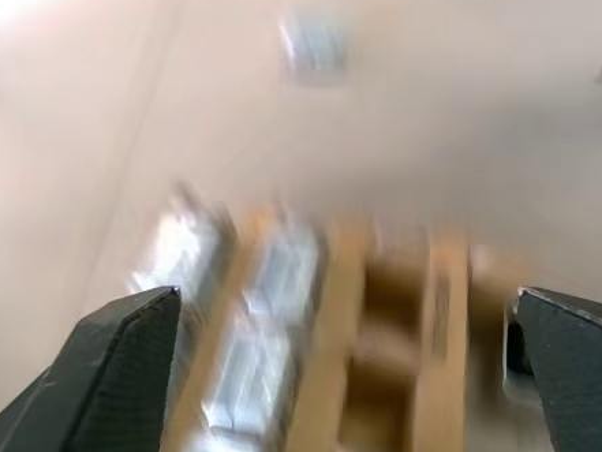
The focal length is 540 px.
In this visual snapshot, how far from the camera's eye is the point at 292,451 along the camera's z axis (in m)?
0.16

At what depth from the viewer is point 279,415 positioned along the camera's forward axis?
0.16m

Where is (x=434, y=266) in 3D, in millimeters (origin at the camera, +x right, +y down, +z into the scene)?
(52, 16, 212)

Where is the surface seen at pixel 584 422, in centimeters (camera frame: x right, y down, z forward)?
(4.1, 2.9, 7.7)

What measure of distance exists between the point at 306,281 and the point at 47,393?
13.3 centimetres

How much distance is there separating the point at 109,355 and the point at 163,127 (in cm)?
27.8

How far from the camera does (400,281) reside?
0.21m

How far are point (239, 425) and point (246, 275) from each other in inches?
2.26

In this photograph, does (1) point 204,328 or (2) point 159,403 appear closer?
(2) point 159,403

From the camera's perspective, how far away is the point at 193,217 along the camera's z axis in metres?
0.21

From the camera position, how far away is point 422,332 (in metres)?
0.19

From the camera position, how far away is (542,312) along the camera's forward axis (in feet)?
0.30

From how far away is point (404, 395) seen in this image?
0.18 meters

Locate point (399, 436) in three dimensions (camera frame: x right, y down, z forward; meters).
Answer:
(0.033, 0.070, 0.176)

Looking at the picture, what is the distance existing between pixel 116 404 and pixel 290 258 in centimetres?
13.2

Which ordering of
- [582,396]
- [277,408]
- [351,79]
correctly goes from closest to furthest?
[582,396]
[277,408]
[351,79]

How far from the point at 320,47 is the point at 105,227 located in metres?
0.20

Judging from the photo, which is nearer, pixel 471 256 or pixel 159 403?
pixel 159 403

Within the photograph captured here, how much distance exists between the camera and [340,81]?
354 mm

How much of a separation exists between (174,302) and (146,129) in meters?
0.25

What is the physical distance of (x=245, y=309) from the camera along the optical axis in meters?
0.18

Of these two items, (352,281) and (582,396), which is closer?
(582,396)

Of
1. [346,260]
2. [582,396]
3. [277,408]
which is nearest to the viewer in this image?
[582,396]
